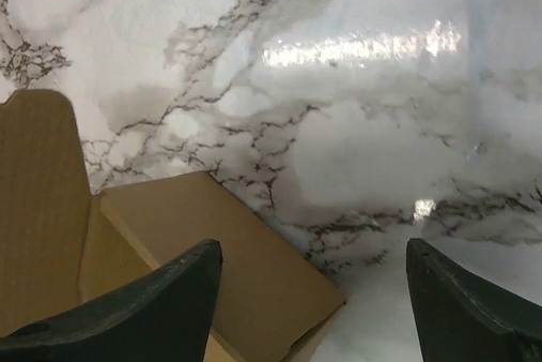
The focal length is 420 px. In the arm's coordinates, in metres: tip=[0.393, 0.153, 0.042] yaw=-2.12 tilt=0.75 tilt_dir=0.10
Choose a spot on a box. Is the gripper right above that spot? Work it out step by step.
Box: pixel (62, 244)
Where the gripper would land: (343, 225)
Offset right in the picture: about -0.076 m
Offset up in the picture: about 0.003 m
Picture right, in the arm's axes = (cos(yaw), sin(yaw)) = (cos(-2.12), sin(-2.12)) = (-0.522, -0.853)
Picture up, in the arm's axes = (-sin(yaw), cos(yaw)) = (0.853, -0.522)
Move = offset right * picture right + offset up * picture up = -0.076 * (-0.522, -0.853) + 0.003 * (0.853, -0.522) = (0.042, 0.063) m
New position = tip + move = (0.393, 0.153) + (0.042, 0.063) = (0.435, 0.216) m
Distance to move = sqrt(0.042^2 + 0.063^2) = 0.076 m
Lined up (within 0.02 m)? 0.076 >= 0.02, so no
